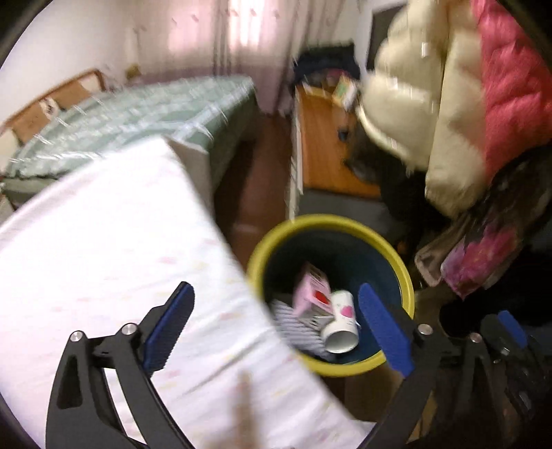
Does the pink strawberry milk carton fit in 100 millimeters of space side to side? -> yes
Which is nearer to us in this shot, the white mattress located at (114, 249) or the orange wooden cabinet? -> the white mattress
What's the straight distance from the pink strawberry milk carton located at (312, 292) over to the orange wooden cabinet located at (324, 152)? -> 608 millimeters
Farther one, the green quilt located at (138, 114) or the pink heart? -> the green quilt
From the camera, how far is the pink strawberry milk carton? -> 313 millimeters
